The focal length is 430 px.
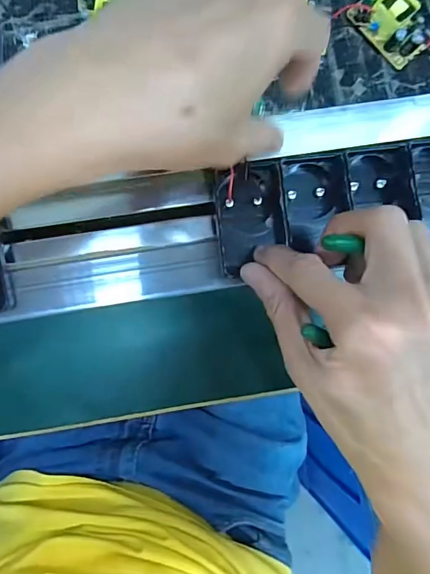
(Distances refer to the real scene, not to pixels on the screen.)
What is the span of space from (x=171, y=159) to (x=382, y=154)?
0.193 meters

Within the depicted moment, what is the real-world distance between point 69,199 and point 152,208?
5.7cm

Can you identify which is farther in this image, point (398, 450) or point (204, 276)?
point (204, 276)

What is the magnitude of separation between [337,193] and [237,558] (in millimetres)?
355

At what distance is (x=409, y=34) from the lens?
0.331 m

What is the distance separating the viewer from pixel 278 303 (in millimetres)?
249

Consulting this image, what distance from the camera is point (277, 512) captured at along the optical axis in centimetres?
49.1

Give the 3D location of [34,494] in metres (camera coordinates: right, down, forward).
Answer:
(-0.177, 0.200, 0.427)

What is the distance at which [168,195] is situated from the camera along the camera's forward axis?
294mm

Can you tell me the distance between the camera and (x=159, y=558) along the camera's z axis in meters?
0.373

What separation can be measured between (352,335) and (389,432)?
0.049 meters

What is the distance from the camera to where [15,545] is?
0.385 m

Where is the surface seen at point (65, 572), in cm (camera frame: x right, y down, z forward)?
(-12.0, 22.2, 35.3)

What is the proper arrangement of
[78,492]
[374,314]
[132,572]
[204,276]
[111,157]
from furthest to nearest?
[78,492] → [132,572] → [204,276] → [374,314] → [111,157]

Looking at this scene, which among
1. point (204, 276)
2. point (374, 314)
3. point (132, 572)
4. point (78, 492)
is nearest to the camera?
point (374, 314)

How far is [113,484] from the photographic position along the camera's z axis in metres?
0.431

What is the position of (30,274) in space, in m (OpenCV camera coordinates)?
(-0.123, -0.009, 0.276)

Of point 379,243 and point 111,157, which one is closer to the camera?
point 111,157

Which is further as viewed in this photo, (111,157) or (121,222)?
(121,222)

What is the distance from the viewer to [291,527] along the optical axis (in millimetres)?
1146

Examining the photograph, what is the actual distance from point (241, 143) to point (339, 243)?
0.074m

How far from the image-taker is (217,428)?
0.457 m

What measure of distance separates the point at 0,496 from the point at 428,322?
0.436 metres
